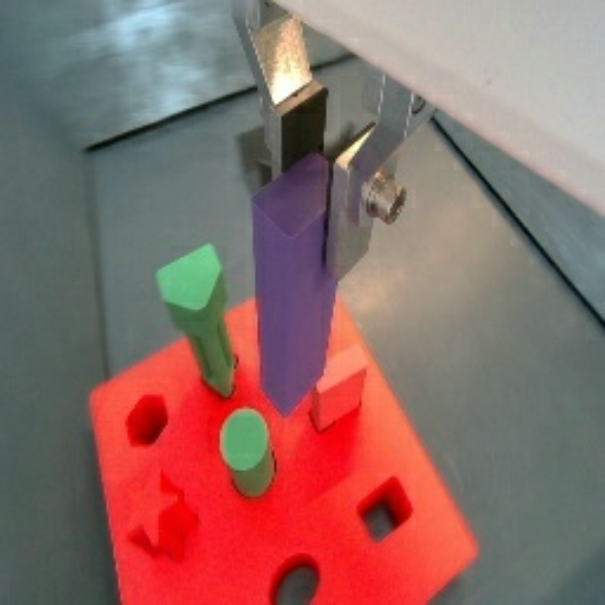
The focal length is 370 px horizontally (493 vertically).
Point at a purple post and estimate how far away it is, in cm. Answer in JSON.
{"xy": [294, 291], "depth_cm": 14.3}
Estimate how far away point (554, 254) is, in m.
0.424
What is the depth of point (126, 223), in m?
0.482
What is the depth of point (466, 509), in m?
0.314
